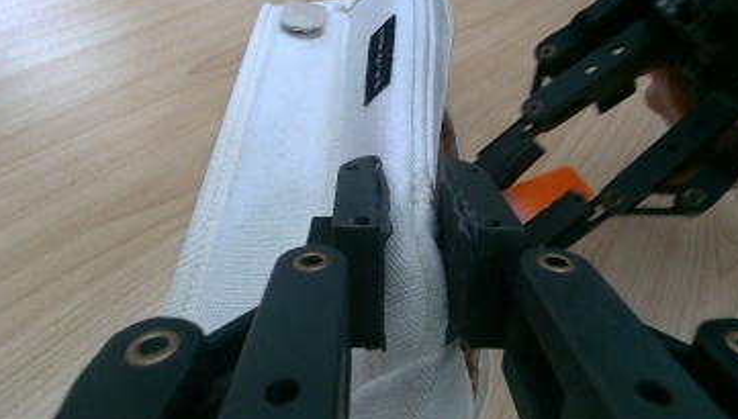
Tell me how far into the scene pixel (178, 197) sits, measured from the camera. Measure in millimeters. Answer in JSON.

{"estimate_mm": 197}

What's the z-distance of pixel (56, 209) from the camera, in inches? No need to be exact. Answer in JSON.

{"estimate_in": 7}

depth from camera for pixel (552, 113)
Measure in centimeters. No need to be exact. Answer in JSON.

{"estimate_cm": 17}

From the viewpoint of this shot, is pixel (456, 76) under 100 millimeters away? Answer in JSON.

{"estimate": false}

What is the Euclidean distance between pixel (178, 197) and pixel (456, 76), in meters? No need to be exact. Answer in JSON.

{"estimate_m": 0.19}

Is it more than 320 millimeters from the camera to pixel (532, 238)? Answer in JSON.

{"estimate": false}

